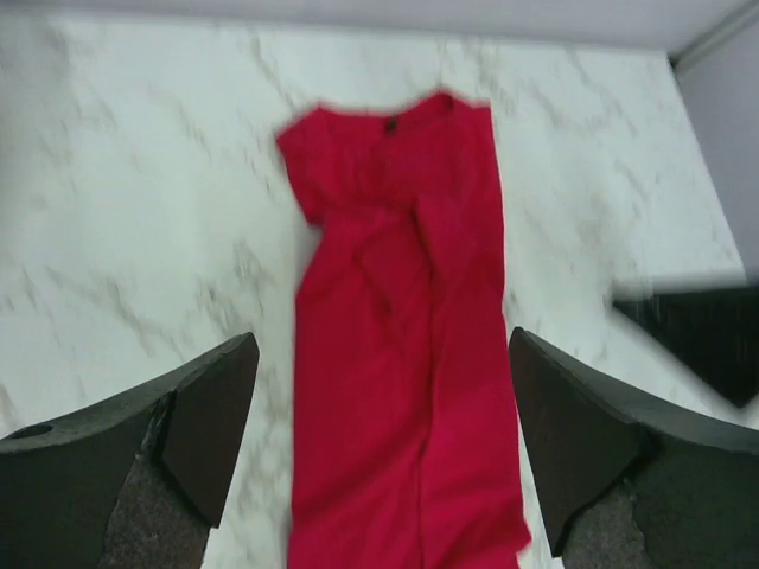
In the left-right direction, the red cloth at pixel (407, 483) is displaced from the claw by 2.0 centimeters to the right.
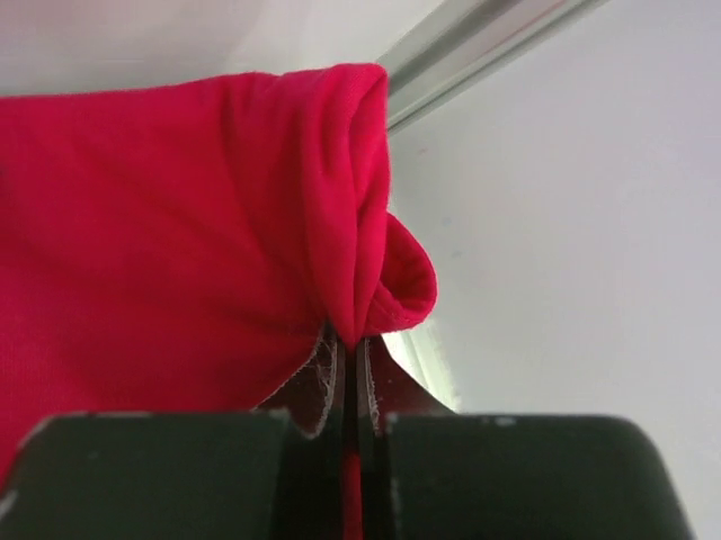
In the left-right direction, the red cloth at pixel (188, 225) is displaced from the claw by 5.3 centimeters to the left.
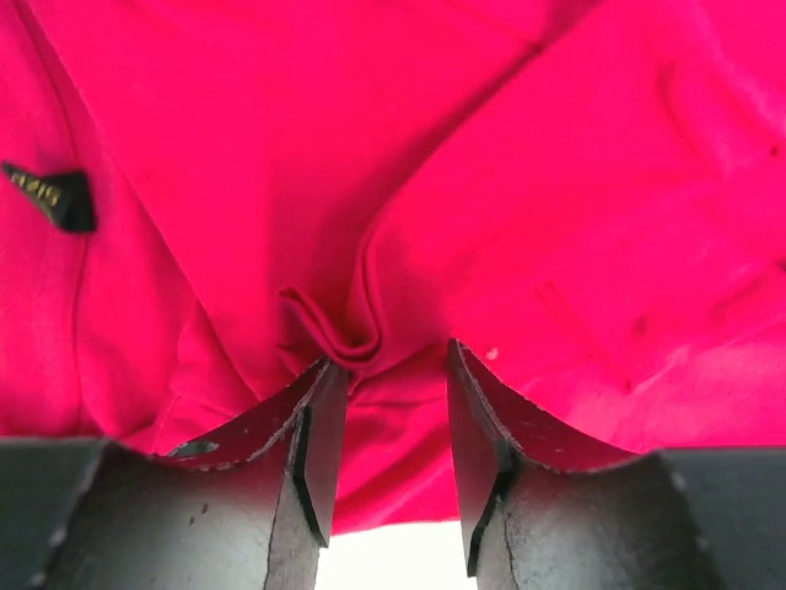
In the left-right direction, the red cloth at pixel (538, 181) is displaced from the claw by 4.1 centimeters to the right.
